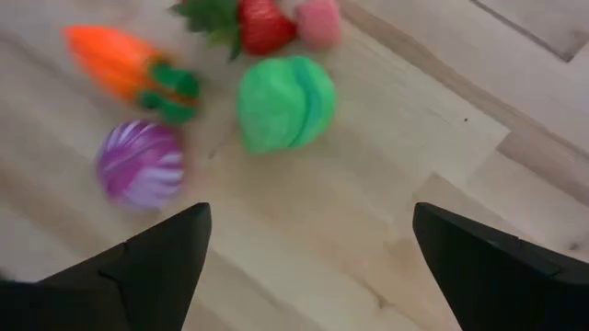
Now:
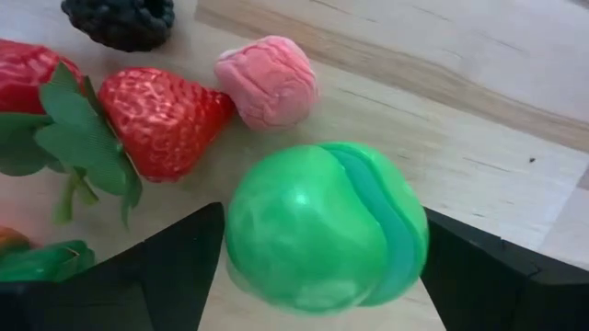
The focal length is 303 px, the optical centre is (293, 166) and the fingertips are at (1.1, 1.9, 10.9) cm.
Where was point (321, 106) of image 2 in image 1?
[343, 47]
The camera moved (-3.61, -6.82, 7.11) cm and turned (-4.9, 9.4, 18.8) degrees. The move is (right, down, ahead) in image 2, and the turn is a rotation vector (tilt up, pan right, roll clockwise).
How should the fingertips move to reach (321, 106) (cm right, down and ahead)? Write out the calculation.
In image 1: (343, 47)
Lens distortion: small
Without the rotation = (343, 47) rotated by (4.9, -9.4, -18.8) degrees = (248, 15)
Shift in y = 15 − 106 = -91 px
Pixels from centre = 15 − 166 = -151 px
Depth = (focal length × move down − pixels from centre × move ahead) / shift = (303 × (-6.82) − (-151) × 7.11) / (-91) = (-2066.46 − (-1073.61)) / (-91) = -992.85 / (-91) = 10.9 cm
Right of the camera = (x − centre x) × depth / focal length = (321 − 293) × 10.9 / 303 = 1.0 cm
Down from the camera = (y − centre y) × depth / focal length = (106 − 166) × 10.9 / 303 = -2.2 cm
From the fingertips = (right, down, depth) − fingertips = (1.0, -2.2, 10.9) − (1.1, 1.9, 10.9) = (-0.1, -4.1, 0.0) cm
Would closing now pinch that exact spot? no
